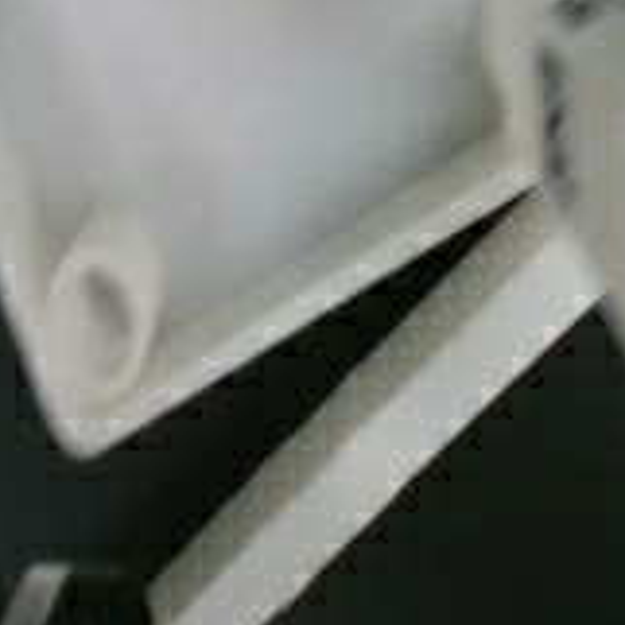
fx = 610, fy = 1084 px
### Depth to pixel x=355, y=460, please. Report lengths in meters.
0.227 meters

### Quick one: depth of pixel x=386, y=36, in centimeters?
21.7 centimeters

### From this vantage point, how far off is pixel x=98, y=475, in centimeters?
26.5 centimeters

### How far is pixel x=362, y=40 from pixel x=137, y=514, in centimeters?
14.7 centimeters

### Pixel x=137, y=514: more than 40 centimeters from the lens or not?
no

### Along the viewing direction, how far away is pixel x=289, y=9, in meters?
0.217 meters

